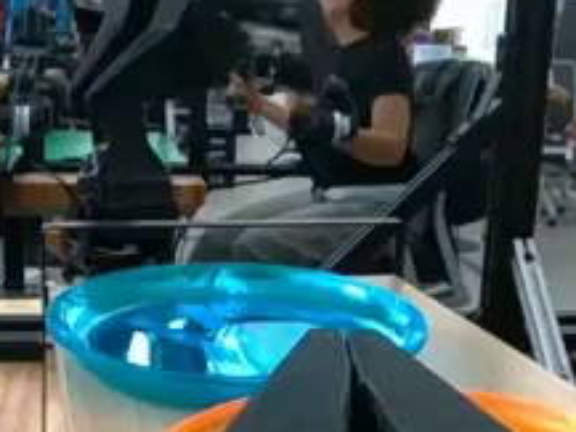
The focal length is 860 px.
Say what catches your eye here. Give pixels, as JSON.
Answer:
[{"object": "plates", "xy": [213, 324]}]

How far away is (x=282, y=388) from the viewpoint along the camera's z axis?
3.30 inches

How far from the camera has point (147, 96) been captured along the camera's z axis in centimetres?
47.8

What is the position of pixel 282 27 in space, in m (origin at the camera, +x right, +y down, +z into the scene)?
(-0.003, -0.100, 0.458)

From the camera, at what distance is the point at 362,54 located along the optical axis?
1.943m

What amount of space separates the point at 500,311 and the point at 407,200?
0.468 ft

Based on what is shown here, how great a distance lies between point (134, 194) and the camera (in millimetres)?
721

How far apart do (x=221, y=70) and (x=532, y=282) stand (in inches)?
17.06

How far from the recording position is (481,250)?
0.901 m

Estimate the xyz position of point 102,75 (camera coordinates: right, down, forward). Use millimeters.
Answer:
(-102, -77, 472)

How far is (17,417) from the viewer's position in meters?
0.643

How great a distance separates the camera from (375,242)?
2.640 feet

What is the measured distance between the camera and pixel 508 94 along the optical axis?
0.776 meters
